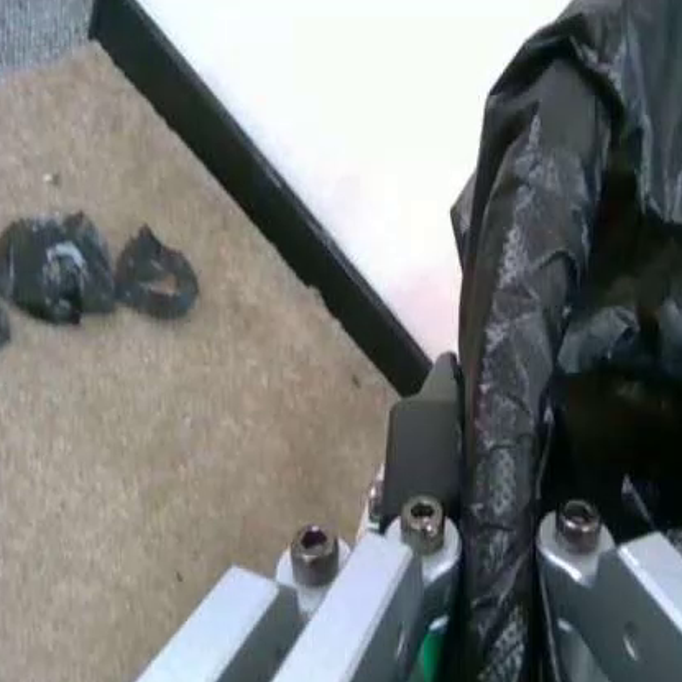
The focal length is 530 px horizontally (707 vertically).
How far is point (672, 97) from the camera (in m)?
0.133
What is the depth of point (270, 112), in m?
0.474
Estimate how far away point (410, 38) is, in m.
0.401
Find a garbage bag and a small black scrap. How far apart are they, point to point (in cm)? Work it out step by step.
Garbage bag: pixel (50, 265), depth ≈ 38.8 cm
Small black scrap: pixel (155, 273), depth ≈ 44.0 cm
Gap in the image plane ≈ 5.2 cm
Depth gap = 44.0 − 38.8 = 5.2 cm
Total distance = √(gap in the image plane² + depth gap²) = √(5.2² + 5.2²) = 7.4 cm
